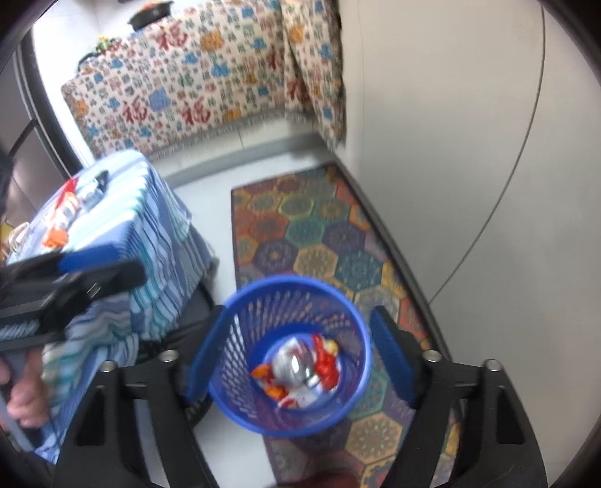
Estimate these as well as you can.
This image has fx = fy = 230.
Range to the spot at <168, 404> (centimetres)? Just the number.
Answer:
5.0
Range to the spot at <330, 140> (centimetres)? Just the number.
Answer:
73.6
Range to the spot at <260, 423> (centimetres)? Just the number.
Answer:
26.4
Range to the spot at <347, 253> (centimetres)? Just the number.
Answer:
70.2
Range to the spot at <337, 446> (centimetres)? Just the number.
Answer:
38.8
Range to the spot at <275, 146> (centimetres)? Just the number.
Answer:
102.3
